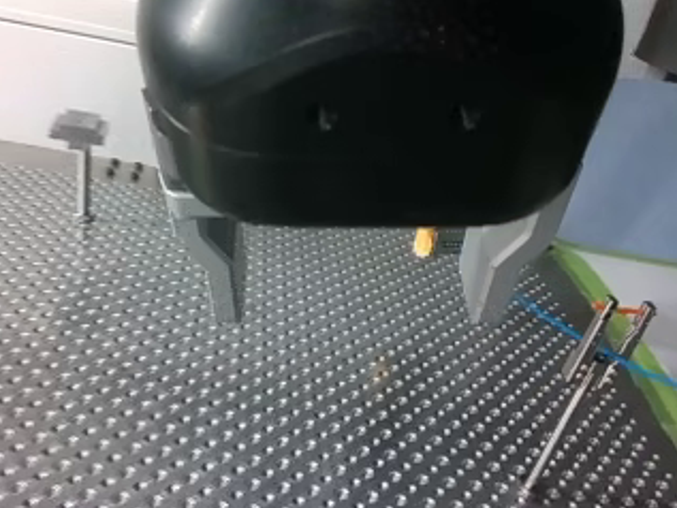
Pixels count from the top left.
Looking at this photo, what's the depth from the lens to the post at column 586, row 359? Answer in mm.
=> 407 mm
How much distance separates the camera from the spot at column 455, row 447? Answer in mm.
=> 493 mm
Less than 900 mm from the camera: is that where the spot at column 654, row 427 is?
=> yes
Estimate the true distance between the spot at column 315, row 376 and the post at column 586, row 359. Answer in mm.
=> 212 mm
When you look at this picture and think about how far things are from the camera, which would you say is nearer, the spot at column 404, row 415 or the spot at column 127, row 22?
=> the spot at column 404, row 415
